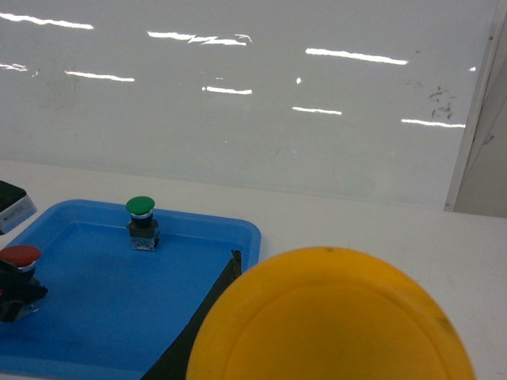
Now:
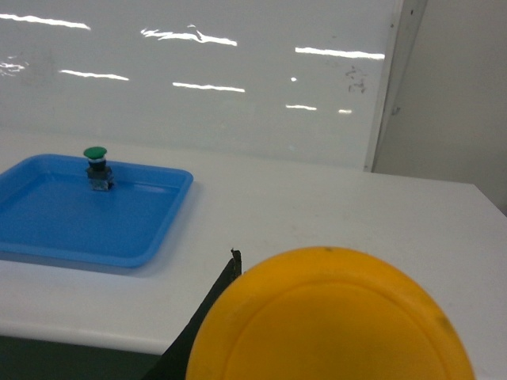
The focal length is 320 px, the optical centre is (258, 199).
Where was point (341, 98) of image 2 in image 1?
[422, 125]
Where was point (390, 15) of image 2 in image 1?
[490, 24]
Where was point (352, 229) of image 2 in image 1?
[466, 300]
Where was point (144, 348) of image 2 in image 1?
out of view
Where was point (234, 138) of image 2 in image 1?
[291, 170]
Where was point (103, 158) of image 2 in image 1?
[150, 212]
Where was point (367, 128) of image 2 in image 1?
[452, 160]
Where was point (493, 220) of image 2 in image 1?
out of view
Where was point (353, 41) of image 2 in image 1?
[442, 57]
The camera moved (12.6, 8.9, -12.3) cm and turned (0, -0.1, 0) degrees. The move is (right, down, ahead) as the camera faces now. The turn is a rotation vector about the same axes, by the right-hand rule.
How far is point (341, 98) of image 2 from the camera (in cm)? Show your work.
Match in image 1: (422, 125)
Lens distortion: small
Corrected for the turn = (422, 125) rotated by (0, 0.1, 0) degrees = (423, 125)
Disparity in x = 423 − 341 = 82 px
Pixels from centre = 423 − 258 = 165 px
Depth = (focal length × move right − pixels from centre × move ahead) / disparity = (320 × 12.6 − 165 × (-12.3)) / 82 = (4032 − (-2029.5)) / 82 = 6061.5 / 82 = 73.9 cm
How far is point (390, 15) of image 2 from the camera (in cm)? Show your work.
Match in image 1: (490, 24)
Lens distortion: small
Corrected for the turn = (490, 24) rotated by (0, 0.1, 0) degrees = (491, 24)
Disparity in x = 491 − 390 = 101 px
Pixels from centre = 491 − 258 = 233 px
Depth = (focal length × move right − pixels from centre × move ahead) / disparity = (320 × 12.6 − 233 × (-12.3)) / 101 = (4032 − (-2865.9)) / 101 = 6897.9 / 101 = 68.3 cm
